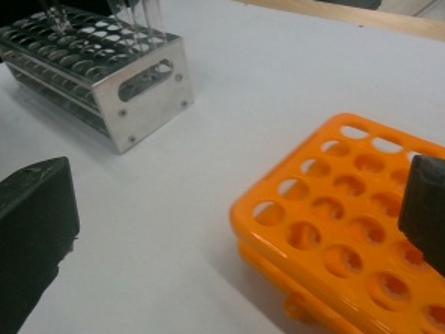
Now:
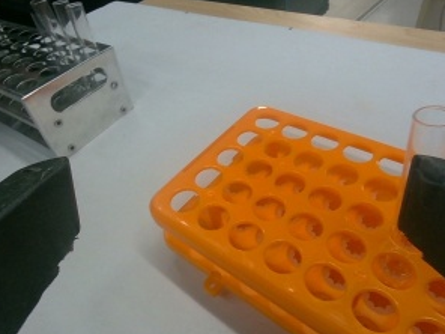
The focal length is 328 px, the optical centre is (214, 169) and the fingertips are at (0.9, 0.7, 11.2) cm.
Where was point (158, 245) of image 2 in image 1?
[228, 254]
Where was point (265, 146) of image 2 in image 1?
[353, 158]
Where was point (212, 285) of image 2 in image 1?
[293, 306]
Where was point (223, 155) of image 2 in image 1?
[306, 165]
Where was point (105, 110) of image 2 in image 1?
[168, 103]
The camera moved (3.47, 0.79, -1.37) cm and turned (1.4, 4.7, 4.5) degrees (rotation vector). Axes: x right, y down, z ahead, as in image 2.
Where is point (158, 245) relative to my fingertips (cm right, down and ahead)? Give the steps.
Same point in image 1: (228, 254)
Lens distortion: small
With the camera's turn undone = (228, 254) rotated by (-1.4, -4.7, -4.5) degrees = (208, 262)
Shift in x = 208 - 158 = 50 px
Pixels from centre = 208 - 214 = -6 px
Depth = (focal length * move right - pixels from centre * move ahead) / shift = (328 * 3.47 - (-6) * (-1.37)) / 50 = (1138.16 - 8.22) / 50 = 1129.94 / 50 = 22.6 cm
Right of the camera = (x - centre x) * depth / focal length = (158 - 214) * 22.6 / 328 = -3.9 cm
Down from the camera = (y - centre y) * depth / focal length = (245 - 169) * 22.6 / 328 = 5.2 cm
Offset = (right, down, depth) - fingertips = (-3.9, 5.2, 22.6) - (0.9, 0.7, 11.2) = (-4.8, 4.5, 11.4) cm
Would closing now pinch that exact spot? no
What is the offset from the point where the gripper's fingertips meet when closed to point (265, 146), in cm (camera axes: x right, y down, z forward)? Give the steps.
Same point in image 1: (353, 158)
Lens distortion: small
With the camera's turn undone = (353, 158) rotated by (-1.4, -4.7, -4.5) degrees = (321, 157)
Shift in x = 321 - 265 = 56 px
Pixels from centre = 321 - 214 = 107 px
Depth = (focal length * move right - pixels from centre * move ahead) / shift = (328 * 3.47 - 107 * (-1.37)) / 56 = (1138.16 - (-146.59)) / 56 = 1284.75 / 56 = 22.9 cm
Right of the camera = (x - centre x) * depth / focal length = (265 - 214) * 22.9 / 328 = 3.6 cm
Down from the camera = (y - centre y) * depth / focal length = (146 - 169) * 22.9 / 328 = -1.6 cm
Offset = (right, down, depth) - fingertips = (3.6, -1.6, 22.9) - (0.9, 0.7, 11.2) = (2.7, -2.3, 11.7) cm
Would closing now pinch that exact spot? no
